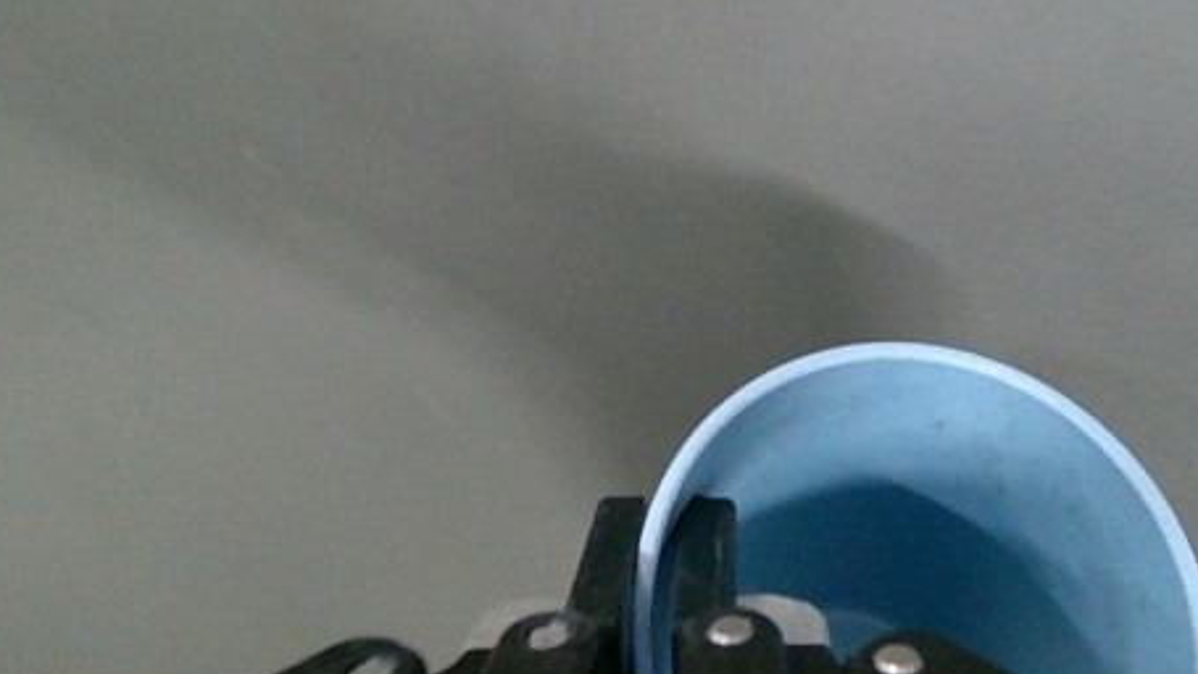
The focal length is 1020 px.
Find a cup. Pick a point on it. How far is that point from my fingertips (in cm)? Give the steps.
Where the fingertips would meet: at (668, 602), depth ≈ 16.4 cm
Cup: at (925, 488), depth ≈ 17.4 cm
Forward = object depth - fingertip depth = 17.4 - 16.4 = 1.0 cm
Right of the fingertips ≈ 4.3 cm
Down from the fingertips ≈ -1.6 cm
Straight-line distance = sqrt(forward^2 + right^2 + down^2) = sqrt(1.0^2 + 4.3^2 + (-1.6)^2) = 4.7 cm
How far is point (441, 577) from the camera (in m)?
0.28
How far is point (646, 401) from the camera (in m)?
0.24
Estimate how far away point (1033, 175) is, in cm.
19.8
